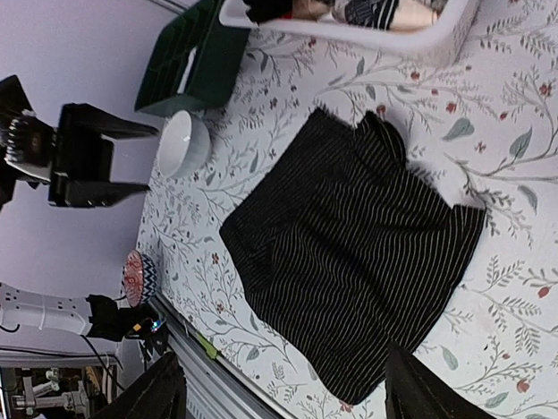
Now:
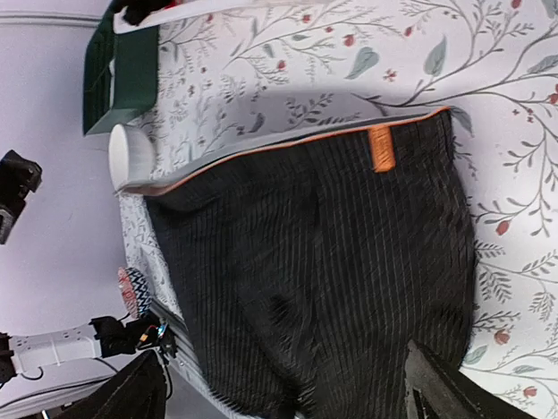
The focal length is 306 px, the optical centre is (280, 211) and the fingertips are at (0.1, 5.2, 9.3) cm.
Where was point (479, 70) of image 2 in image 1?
[552, 163]
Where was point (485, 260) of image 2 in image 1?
[523, 317]
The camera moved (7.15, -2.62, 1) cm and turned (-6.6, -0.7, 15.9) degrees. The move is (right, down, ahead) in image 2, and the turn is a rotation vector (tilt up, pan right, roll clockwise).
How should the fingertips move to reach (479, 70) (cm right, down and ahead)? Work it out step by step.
Match in image 1: (552, 163)
Lens distortion: too large to triangulate
Depth by eye ≈ 15.6 cm
Right of the camera ≈ 13.0 cm
Down from the camera ≈ -9.2 cm
Offset = (right, down, depth) − fingertips = (13.0, -9.2, 15.6) − (0.1, 5.2, 9.3) = (12.9, -14.4, 6.3) cm
Is that point where the fingertips would close? no
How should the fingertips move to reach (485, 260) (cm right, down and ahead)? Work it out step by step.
Match in image 1: (523, 317)
Lens distortion: too large to triangulate
Depth by eye ≈ 17.3 cm
Right of the camera ≈ 13.8 cm
Down from the camera ≈ 3.4 cm
Offset = (right, down, depth) − fingertips = (13.8, 3.4, 17.3) − (0.1, 5.2, 9.3) = (13.7, -1.8, 8.0) cm
Is that point where the fingertips would close? no
